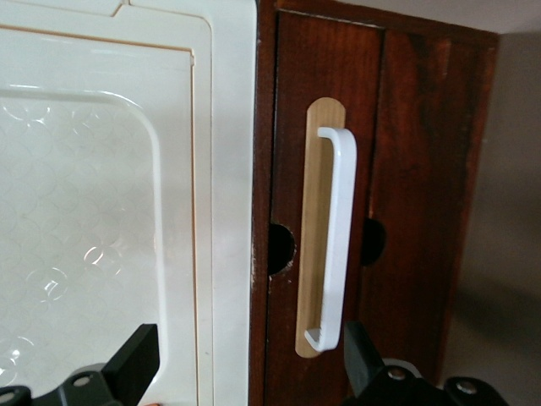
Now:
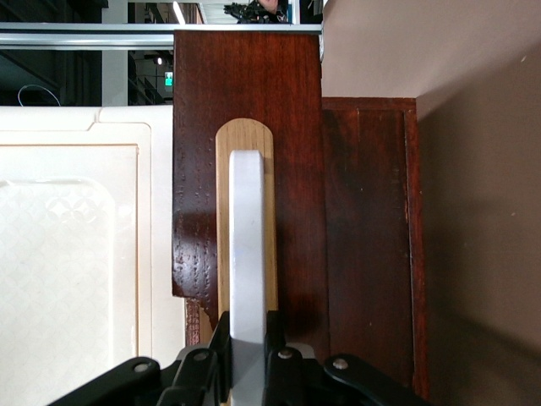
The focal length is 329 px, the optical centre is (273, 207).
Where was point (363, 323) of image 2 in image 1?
[415, 266]
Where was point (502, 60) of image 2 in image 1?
out of view
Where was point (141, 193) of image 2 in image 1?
[197, 123]
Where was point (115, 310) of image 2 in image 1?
[163, 274]
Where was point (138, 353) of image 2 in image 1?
[193, 319]
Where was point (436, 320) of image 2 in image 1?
[481, 261]
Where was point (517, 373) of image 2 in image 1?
out of view
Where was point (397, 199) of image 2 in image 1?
[463, 146]
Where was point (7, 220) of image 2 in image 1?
out of view
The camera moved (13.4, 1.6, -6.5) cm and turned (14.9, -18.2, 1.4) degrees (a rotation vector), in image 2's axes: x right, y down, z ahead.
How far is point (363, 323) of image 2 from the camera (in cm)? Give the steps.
Same point in image 1: (415, 266)
Lens distortion: small
With the camera's turn undone = (415, 266) rotated by (-14.9, 18.2, -1.4) degrees = (593, 383)
Disparity in x = 593 - 363 = 230 px
Pixels from centre = 593 - 273 = 320 px
Depth = (focal length * move right - pixels from centre * move ahead) / disparity = (329 * 13.4 - 320 * (-6.5)) / 230 = (4408.6 - (-2080)) / 230 = 6488.6 / 230 = 28.2 cm
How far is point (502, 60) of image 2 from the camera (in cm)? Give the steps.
Same point in image 1: out of view, so can't triangulate
Depth by eye ≈ 18.0 cm
